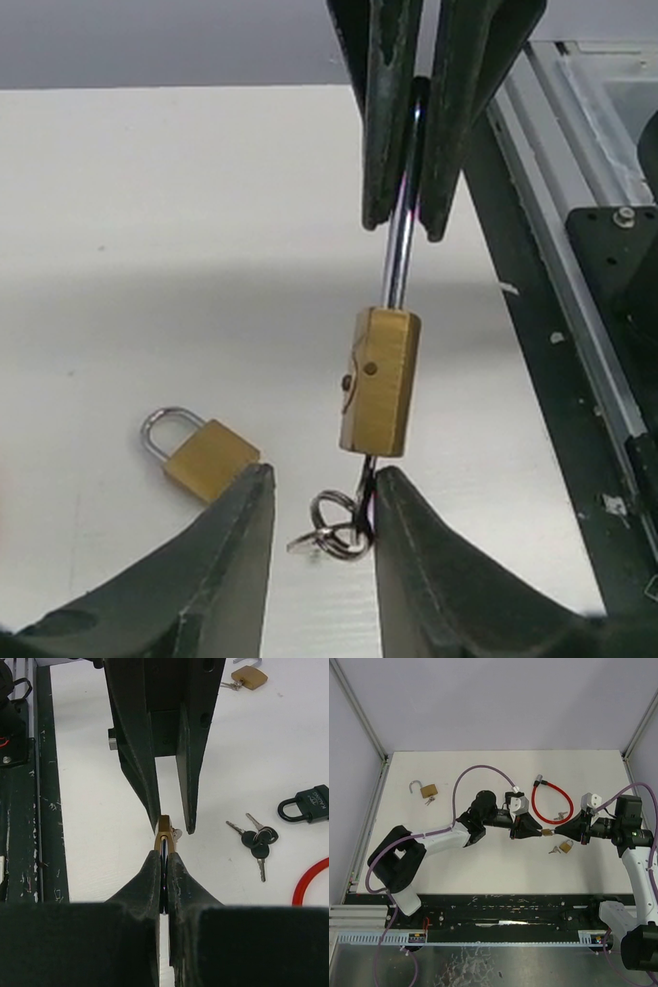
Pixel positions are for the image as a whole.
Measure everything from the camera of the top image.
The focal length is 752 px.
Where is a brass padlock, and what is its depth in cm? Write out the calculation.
Location: (379, 382)
Opposite edges: (368, 456), (389, 309)
Size in pixels = √((389 − 368)² + (456 − 309)²) = 148 px
Real size ≈ 2.6 cm
Distance = focal length × real size ÷ size in pixels = 752 × 2.6 ÷ 148 = 13.2 cm
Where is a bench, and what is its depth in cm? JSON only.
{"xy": [6, 260], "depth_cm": 44.0}
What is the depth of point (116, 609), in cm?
7.9
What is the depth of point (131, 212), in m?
0.470
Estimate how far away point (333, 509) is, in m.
0.360
